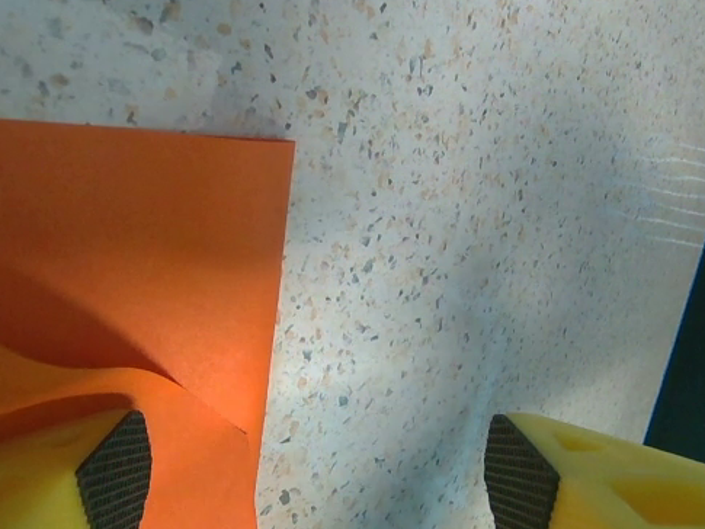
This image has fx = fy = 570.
the paper at (61, 260) offset left or right (inches)	1.4 to the left
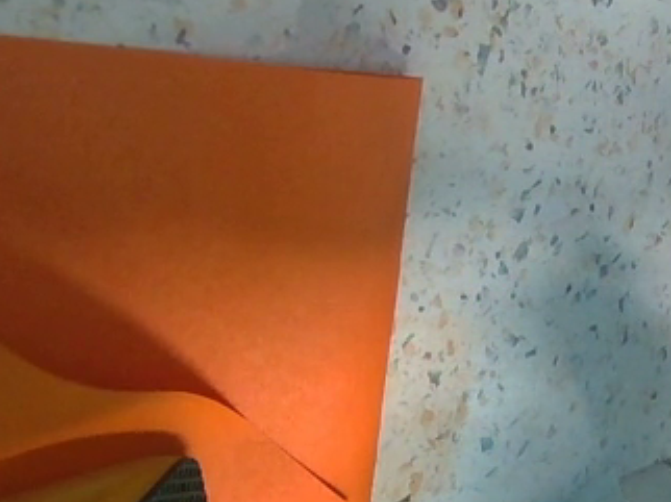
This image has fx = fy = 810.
the paper at (82, 221) offset left or right (inches)	1.4 to the left
